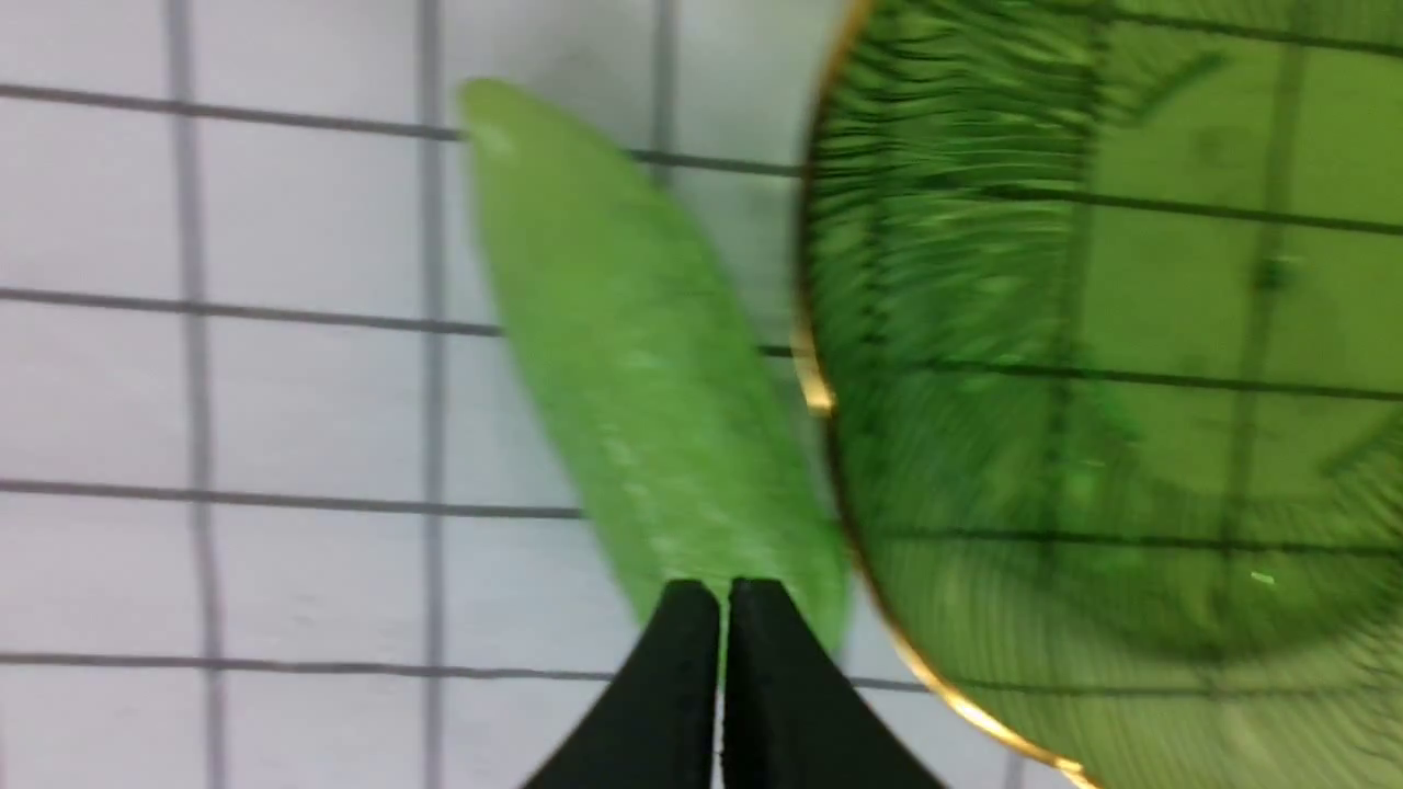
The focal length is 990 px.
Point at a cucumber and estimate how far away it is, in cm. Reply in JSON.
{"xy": [630, 335], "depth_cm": 18.6}
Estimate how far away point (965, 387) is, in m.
0.226
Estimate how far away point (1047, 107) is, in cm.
21.8
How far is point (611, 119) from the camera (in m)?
0.208
